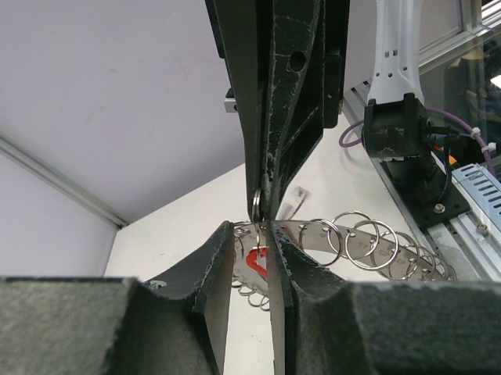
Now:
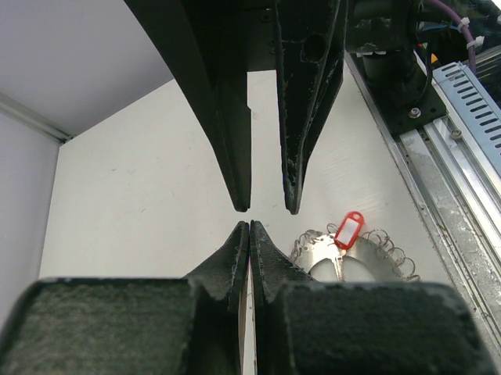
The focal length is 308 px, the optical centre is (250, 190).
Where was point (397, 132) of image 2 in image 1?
[424, 225]
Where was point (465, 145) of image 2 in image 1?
[493, 239]
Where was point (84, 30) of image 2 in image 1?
[153, 138]
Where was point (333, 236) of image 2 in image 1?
hidden
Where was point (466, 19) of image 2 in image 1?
[477, 129]
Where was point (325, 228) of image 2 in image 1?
hidden
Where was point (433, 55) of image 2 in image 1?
[451, 156]
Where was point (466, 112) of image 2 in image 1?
[489, 208]
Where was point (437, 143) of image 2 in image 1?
[465, 236]
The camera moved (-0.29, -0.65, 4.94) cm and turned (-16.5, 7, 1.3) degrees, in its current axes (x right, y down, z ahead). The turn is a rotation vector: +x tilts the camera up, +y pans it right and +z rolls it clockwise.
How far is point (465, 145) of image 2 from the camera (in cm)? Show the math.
Same point in image 1: (493, 239)
Lens distortion: small
With the camera's turn undone = (493, 239) rotated by (16.5, -7, -1.3) degrees = (437, 145)
Parallax in x = 437 − 465 = -28 px
Pixels from centre = 437 − 250 = 187 px
Depth = (focal length × move right − pixels from centre × move ahead) / parallax = (308 × (-0.29) − 187 × 4.94) / (-28) = (-89.32 − 923.78) / (-28) = -1013.1 / (-28) = 36.2 cm
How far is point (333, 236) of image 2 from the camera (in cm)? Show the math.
Same point in image 1: hidden, so can't triangulate
Estimated depth ≈ 38.7 cm
